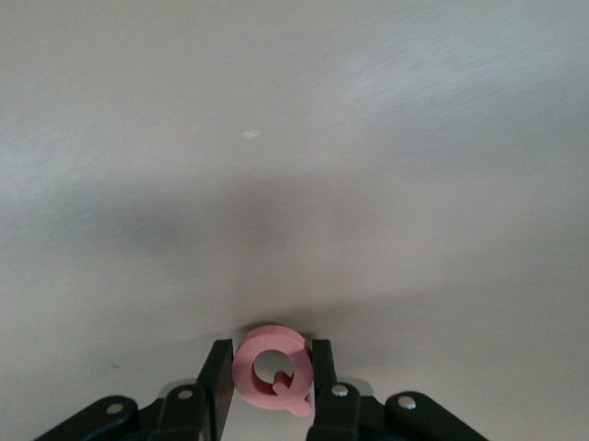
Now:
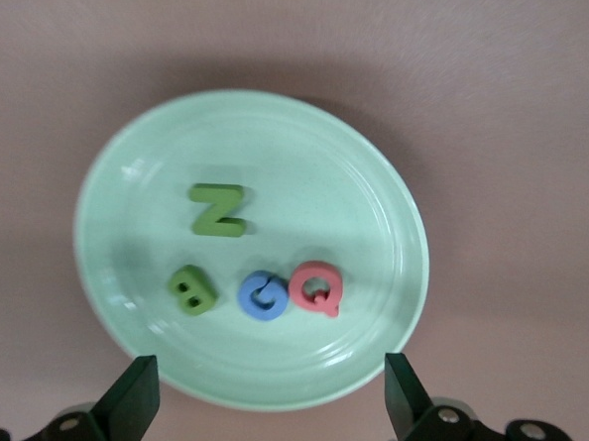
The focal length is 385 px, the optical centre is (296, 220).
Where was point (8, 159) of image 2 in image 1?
[520, 116]
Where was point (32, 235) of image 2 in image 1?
[548, 235]
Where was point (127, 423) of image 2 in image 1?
on the gripper
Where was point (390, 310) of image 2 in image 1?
out of view
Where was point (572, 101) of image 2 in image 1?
out of view
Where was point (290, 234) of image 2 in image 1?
out of view
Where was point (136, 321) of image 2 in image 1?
out of view
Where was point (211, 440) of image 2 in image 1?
out of view
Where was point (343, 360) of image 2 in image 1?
out of view
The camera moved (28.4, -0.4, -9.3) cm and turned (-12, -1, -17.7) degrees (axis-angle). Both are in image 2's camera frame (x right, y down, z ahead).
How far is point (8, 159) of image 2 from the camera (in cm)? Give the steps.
Same point in image 1: (520, 116)
Lens distortion: small
Corrected for the turn = (520, 116) rotated by (12, 1, 17.7) degrees = (579, 106)
Shift in x = 579 - 8 = 571 px
Pixels from centre = 579 - 296 = 283 px
Depth = (focal length * move right - pixels from centre * move ahead) / shift = (385 * 28.4 - 283 * (-9.3)) / 571 = (10934 - (-2631.9)) / 571 = 13565.9 / 571 = 23.8 cm
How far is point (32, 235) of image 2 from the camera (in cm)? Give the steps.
Same point in image 1: (548, 235)
Lens distortion: small
Corrected for the turn = (548, 235) rotated by (12, 1, 17.7) degrees = (551, 233)
Shift in x = 551 - 32 = 519 px
Pixels from centre = 551 - 296 = 255 px
Depth = (focal length * move right - pixels from centre * move ahead) / shift = (385 * 28.4 - 255 * (-9.3)) / 519 = (10934 - (-2371.5)) / 519 = 13305.5 / 519 = 25.6 cm
